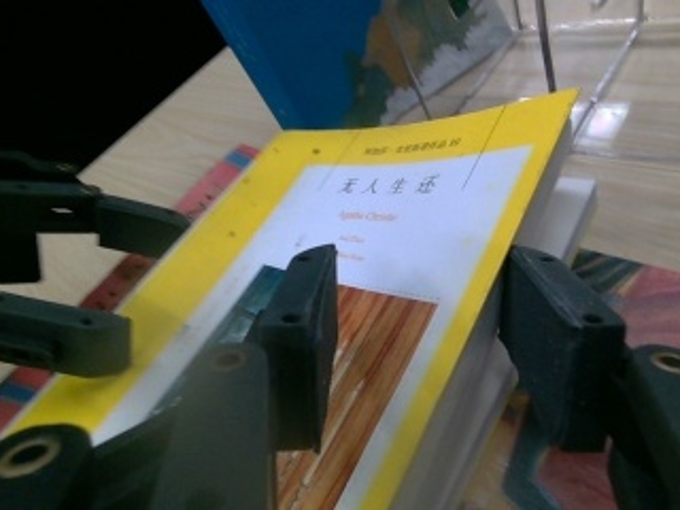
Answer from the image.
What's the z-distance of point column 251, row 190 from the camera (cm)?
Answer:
~19.7 centimeters
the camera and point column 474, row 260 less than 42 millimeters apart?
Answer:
Nope
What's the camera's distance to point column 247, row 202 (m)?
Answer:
~0.192 meters
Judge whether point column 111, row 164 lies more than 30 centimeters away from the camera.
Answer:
Yep
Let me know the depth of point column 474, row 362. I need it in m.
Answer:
~0.090 meters
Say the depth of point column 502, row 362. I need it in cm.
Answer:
~9.9 centimeters
